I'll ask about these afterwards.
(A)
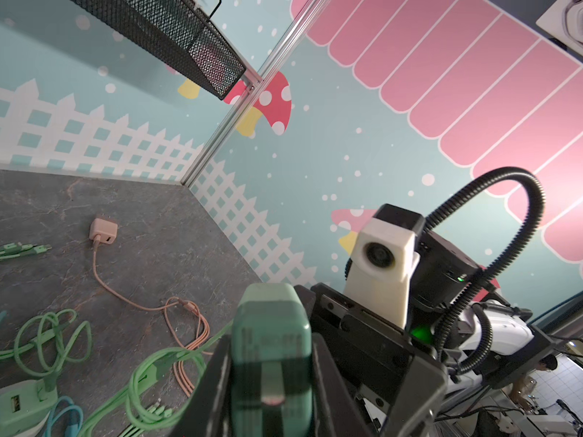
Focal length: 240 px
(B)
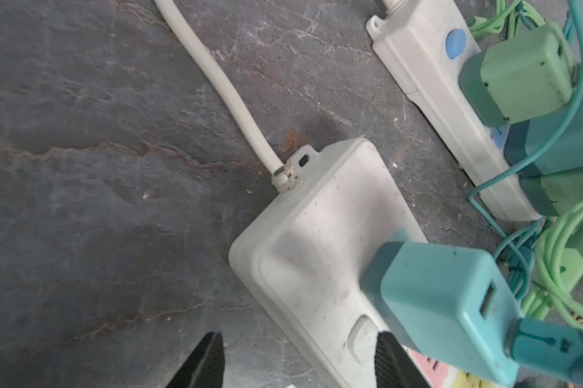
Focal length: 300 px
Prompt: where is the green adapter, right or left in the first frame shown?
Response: Left.

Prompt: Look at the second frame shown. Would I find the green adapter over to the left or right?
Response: Right.

